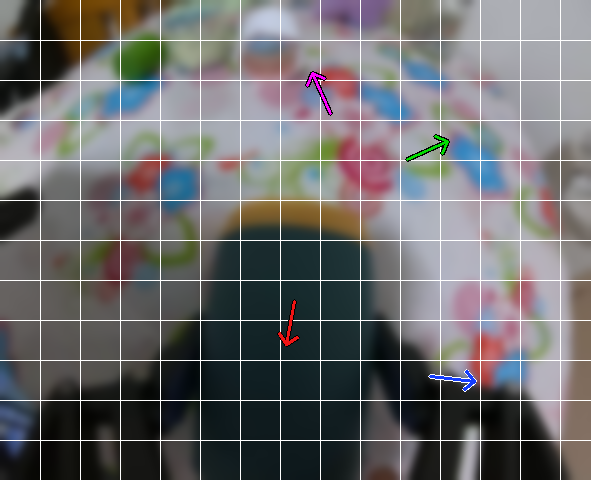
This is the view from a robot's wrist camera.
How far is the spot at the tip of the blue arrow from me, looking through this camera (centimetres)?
13.2 cm

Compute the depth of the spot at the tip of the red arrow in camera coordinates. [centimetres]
7.9 cm

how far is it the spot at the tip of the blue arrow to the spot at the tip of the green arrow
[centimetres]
21.7 cm

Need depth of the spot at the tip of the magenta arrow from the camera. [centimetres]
26.7 cm

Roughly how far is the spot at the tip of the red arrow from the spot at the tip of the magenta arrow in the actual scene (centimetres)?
28.6 cm

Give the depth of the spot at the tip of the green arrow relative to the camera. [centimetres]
23.4 cm

